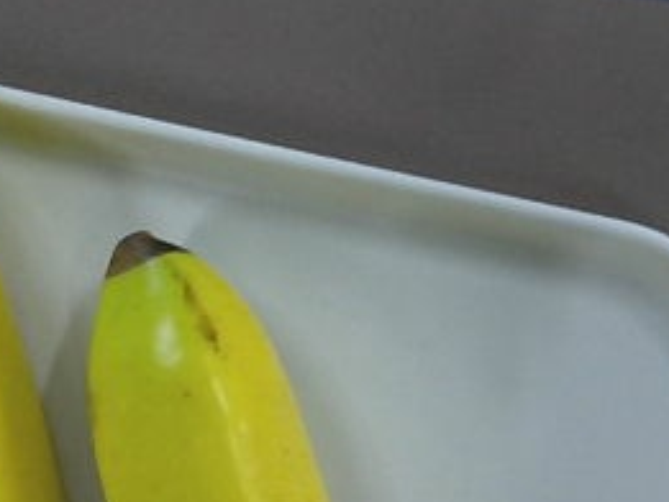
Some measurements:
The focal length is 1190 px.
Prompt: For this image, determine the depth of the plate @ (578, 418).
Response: The plate @ (578, 418) sits about 22.9 centimetres away.

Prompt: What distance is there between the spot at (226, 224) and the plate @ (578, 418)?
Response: That's roughly 7.8 centimetres.

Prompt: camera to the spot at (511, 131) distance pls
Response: It's about 23.7 centimetres away.

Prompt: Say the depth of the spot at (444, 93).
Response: The spot at (444, 93) sits about 23.9 centimetres away.

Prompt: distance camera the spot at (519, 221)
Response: Roughly 22.7 centimetres from the viewpoint.

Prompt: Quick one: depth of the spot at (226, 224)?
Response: Maybe 24.2 centimetres.

